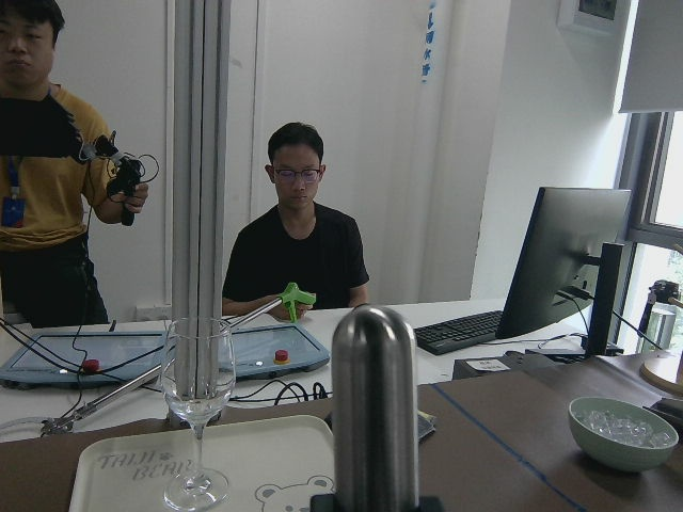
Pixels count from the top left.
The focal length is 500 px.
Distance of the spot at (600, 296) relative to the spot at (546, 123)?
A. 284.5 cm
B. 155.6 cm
B
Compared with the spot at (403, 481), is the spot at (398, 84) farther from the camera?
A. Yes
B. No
A
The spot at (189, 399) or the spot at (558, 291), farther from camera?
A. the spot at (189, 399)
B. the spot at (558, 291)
B
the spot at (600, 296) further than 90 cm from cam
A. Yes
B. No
A
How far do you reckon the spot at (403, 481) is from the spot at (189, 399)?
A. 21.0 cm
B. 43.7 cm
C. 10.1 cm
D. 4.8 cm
B
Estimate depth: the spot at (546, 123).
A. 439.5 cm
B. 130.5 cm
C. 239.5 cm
C
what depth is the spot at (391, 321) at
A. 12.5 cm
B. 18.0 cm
A
